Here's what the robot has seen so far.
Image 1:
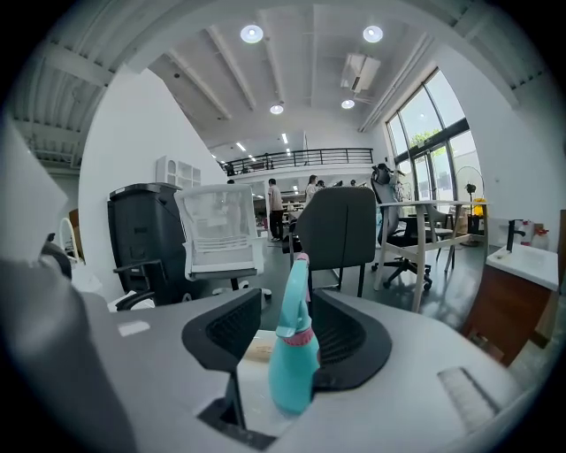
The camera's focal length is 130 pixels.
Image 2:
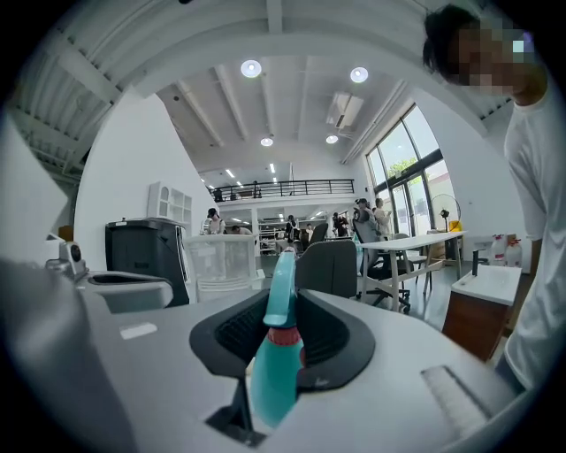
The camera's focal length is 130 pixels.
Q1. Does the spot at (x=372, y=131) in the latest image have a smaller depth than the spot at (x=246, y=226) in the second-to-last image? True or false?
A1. False.

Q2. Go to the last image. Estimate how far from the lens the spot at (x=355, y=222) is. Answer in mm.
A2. 1337

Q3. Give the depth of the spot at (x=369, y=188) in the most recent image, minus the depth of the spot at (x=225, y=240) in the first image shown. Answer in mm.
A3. 3769

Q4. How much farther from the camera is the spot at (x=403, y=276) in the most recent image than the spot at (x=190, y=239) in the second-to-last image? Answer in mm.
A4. 152

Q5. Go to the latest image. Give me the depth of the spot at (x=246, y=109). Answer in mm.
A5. 3818

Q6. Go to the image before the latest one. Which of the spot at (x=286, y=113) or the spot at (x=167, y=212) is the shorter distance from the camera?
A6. spot at (x=167, y=212)

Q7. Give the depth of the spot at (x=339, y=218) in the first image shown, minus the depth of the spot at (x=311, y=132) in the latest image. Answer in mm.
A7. -4370

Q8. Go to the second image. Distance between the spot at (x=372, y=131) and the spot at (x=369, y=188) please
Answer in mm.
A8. 2093

